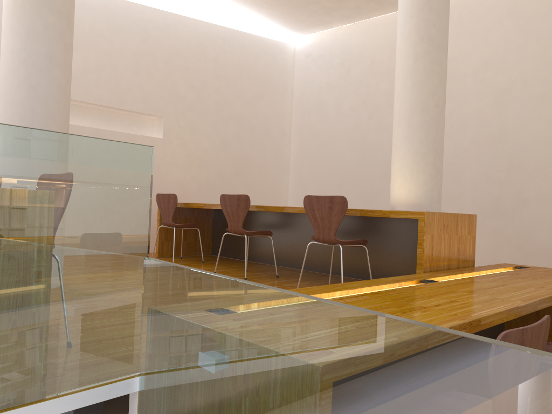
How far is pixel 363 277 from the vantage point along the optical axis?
416cm

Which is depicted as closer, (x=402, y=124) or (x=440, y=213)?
(x=440, y=213)

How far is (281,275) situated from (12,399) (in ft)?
9.98

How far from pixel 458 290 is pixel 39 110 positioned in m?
2.68

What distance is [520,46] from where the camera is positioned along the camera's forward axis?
5017 mm

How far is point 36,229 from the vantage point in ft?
4.39

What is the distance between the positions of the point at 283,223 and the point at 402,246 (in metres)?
1.38

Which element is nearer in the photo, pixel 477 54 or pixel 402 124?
pixel 402 124

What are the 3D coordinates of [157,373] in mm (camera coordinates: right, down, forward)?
(-370, 522, 1496)

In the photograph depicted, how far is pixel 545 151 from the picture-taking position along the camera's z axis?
481cm

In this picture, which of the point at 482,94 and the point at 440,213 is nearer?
the point at 440,213

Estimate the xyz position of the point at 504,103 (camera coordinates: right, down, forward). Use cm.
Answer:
(244, -111, 511)

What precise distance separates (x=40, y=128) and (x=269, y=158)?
14.0 feet

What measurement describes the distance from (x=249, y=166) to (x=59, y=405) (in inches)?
217

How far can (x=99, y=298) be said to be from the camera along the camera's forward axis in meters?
1.49

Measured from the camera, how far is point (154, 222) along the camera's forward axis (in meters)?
5.75

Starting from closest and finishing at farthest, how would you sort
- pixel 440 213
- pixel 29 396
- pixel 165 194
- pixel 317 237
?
pixel 29 396 → pixel 440 213 → pixel 317 237 → pixel 165 194

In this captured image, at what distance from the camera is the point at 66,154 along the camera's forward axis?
4.58 ft

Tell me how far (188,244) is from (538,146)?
3.87 m

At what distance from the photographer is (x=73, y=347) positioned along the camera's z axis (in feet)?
4.68

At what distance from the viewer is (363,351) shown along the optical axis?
0.88 meters

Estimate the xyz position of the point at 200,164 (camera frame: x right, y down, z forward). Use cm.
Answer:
(-98, -56, 619)

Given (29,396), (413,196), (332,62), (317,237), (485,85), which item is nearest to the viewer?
(29,396)
